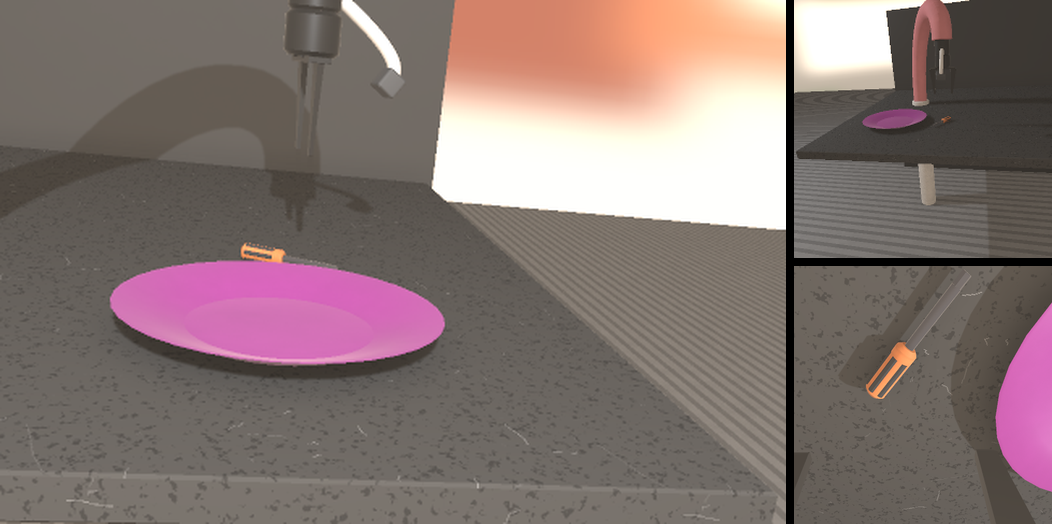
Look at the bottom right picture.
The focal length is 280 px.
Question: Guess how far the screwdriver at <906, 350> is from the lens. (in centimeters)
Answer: I'd say 19.0cm.

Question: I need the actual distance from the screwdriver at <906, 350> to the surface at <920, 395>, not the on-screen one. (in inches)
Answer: It's about 2.1in.

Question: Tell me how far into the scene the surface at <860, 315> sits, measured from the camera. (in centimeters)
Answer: Depth: 18.9cm.

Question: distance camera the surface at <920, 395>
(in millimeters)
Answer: Roughly 232mm.

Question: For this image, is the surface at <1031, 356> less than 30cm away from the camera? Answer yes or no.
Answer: Yes

